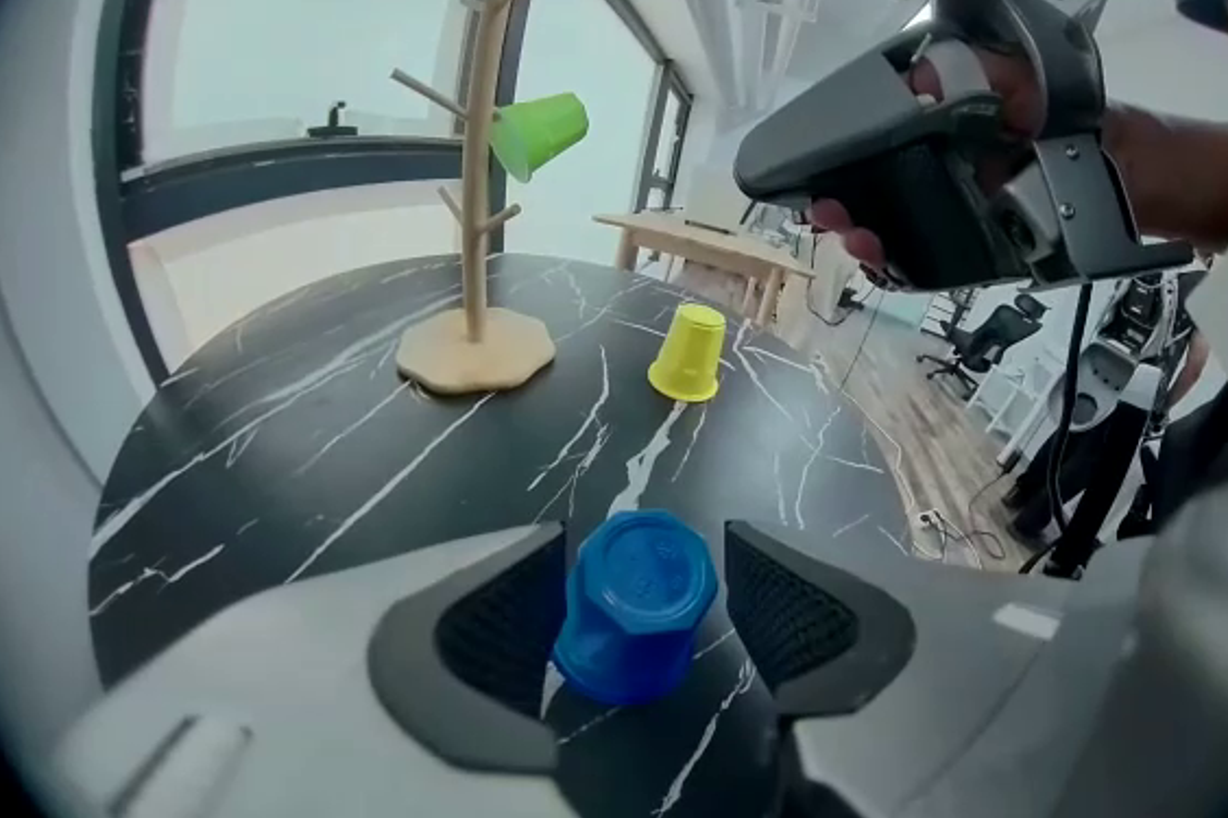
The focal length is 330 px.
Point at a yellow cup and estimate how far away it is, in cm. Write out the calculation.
Position in the image: (685, 367)
Opposite edges: (660, 348), (719, 356)
Apparent span = √((719 − 660)² + (356 − 348)²) = 60 px
Actual span ≈ 5.6 cm
Distance from the camera = focal length × actual span / apparent span = 330 × 5.6 / 60 = 30.8 cm
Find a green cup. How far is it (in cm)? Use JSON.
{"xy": [535, 129], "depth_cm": 23.2}
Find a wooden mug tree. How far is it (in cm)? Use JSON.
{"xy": [478, 347], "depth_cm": 30.0}
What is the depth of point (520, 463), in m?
0.209
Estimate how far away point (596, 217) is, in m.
1.122
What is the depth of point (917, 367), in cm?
286.0
